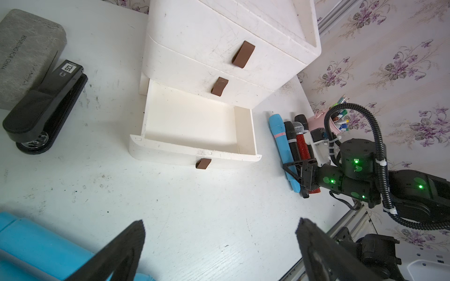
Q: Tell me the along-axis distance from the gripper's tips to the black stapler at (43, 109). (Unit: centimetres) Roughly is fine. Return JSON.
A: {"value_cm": 15}
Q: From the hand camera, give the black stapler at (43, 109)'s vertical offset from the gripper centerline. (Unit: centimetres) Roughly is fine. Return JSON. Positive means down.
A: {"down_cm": -2}
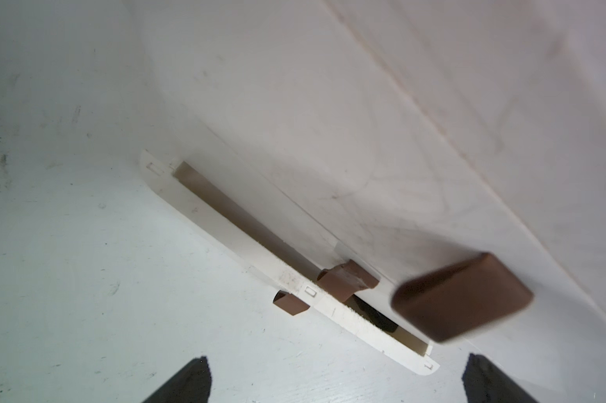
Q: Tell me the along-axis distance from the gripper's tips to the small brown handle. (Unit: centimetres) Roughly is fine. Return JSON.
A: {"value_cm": 10}
